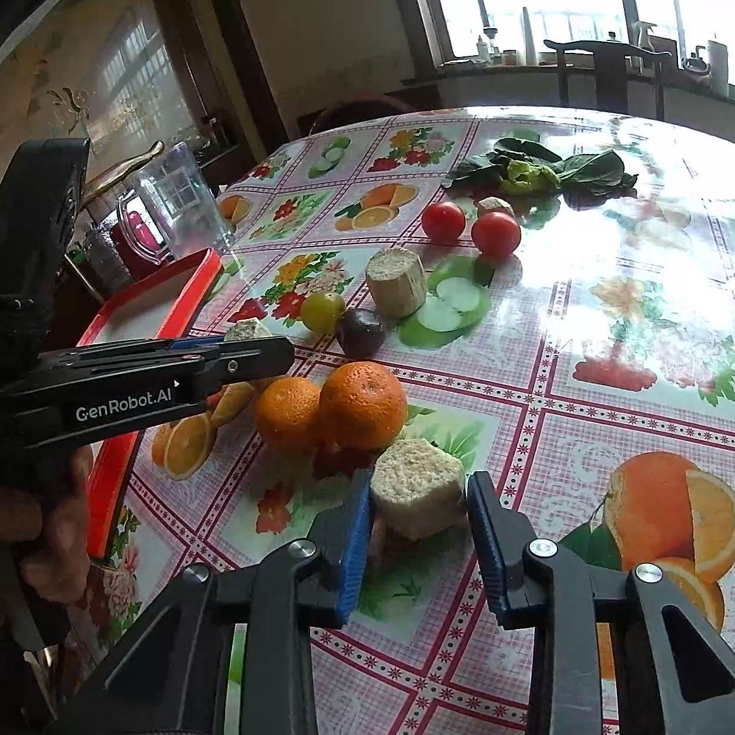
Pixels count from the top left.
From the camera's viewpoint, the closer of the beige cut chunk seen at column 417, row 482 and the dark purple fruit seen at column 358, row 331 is the beige cut chunk.
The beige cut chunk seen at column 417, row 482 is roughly 0.028 m across.
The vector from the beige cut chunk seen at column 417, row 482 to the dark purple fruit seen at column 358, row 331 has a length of 0.095 m.
